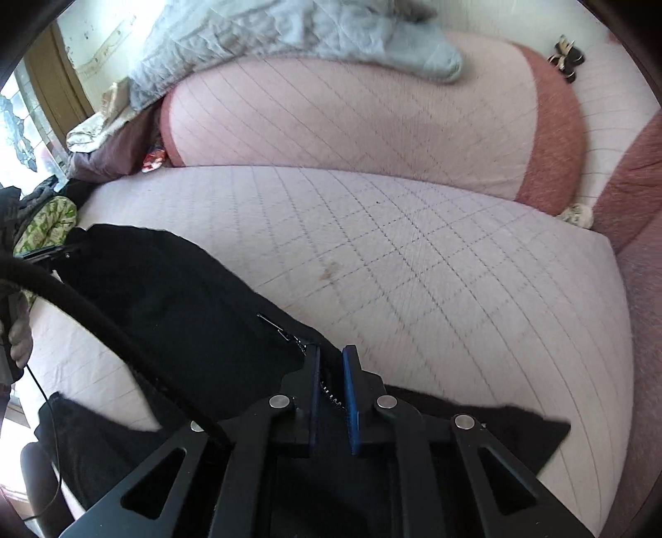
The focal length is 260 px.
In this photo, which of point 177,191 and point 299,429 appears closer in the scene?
point 299,429

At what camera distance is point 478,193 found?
0.909ft

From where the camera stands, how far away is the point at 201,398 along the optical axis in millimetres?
155

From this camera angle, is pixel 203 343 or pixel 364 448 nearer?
pixel 364 448

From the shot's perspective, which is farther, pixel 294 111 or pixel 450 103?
pixel 294 111

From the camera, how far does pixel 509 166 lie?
0.23 metres

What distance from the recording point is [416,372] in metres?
0.18

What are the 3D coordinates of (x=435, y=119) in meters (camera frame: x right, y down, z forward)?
(0.125, -0.194, 0.233)

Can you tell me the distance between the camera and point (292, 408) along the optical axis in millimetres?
74

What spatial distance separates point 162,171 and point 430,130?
21.70 inches

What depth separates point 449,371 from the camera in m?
0.17

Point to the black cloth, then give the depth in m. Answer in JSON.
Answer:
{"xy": [174, 306], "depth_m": 0.210}

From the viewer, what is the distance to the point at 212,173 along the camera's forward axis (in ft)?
1.30

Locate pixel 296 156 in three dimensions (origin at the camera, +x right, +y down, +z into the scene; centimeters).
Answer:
(-4.9, -19.6, 35.1)

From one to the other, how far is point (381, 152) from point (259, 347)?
278mm

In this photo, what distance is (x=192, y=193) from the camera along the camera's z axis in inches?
14.33

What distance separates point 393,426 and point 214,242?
290mm

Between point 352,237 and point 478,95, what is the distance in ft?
0.76
